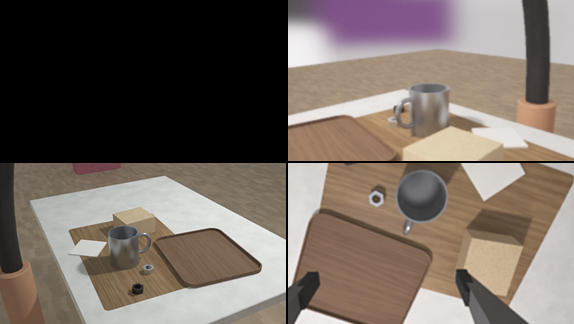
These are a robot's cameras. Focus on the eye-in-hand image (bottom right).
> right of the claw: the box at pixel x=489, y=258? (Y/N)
Y.
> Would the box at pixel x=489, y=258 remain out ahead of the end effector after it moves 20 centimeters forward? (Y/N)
Y.
